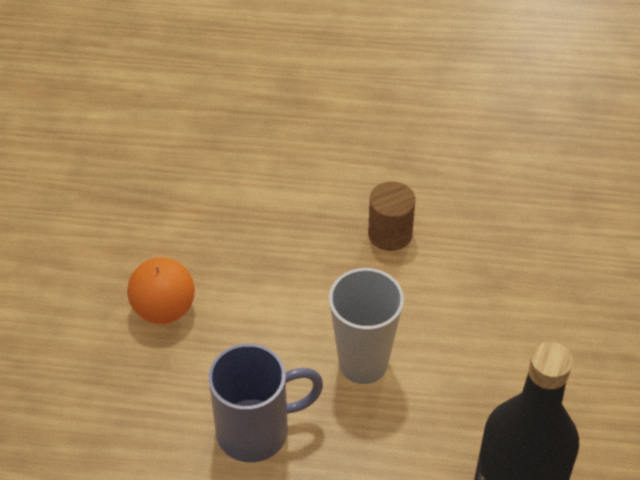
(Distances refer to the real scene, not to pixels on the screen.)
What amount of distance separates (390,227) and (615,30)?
17.97 inches

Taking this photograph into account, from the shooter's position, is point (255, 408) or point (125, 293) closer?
point (255, 408)

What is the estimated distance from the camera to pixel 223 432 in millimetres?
1176

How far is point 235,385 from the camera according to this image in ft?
3.979

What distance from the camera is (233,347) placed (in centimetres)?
116.5

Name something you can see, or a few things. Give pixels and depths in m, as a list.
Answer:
- mug [251,386]: 1.221 m
- cup [365,308]: 1.242 m

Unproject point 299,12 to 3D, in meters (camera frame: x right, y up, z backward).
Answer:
(-0.026, 0.287, -1.595)

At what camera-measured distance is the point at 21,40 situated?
5.133ft

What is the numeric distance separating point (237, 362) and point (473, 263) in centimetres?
30.5

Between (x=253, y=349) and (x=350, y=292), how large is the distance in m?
0.115

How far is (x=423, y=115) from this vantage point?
1.484 meters

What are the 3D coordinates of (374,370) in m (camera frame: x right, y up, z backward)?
(0.053, -0.127, -1.235)

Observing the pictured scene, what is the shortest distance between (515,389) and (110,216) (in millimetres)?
479

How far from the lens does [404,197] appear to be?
132.8 centimetres

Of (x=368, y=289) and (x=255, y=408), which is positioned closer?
(x=255, y=408)

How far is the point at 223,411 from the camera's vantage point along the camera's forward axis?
1.142m

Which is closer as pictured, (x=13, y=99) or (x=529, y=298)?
(x=529, y=298)

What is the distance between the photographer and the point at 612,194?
1408mm
